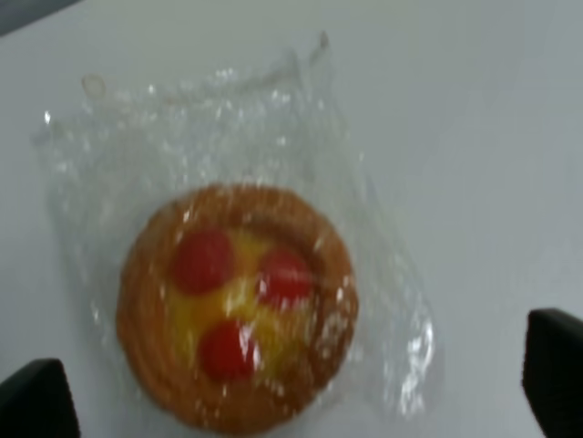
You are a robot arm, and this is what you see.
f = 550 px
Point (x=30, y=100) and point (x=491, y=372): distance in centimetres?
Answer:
17.9
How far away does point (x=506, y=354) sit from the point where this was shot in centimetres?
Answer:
17.9
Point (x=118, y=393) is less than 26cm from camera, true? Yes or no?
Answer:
Yes.
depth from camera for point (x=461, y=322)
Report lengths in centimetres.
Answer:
18.2
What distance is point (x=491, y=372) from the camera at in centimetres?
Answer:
17.7
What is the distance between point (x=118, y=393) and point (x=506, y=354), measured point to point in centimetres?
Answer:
12.2
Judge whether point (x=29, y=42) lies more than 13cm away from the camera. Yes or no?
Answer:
Yes.
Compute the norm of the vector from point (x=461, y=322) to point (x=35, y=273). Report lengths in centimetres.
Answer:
13.7
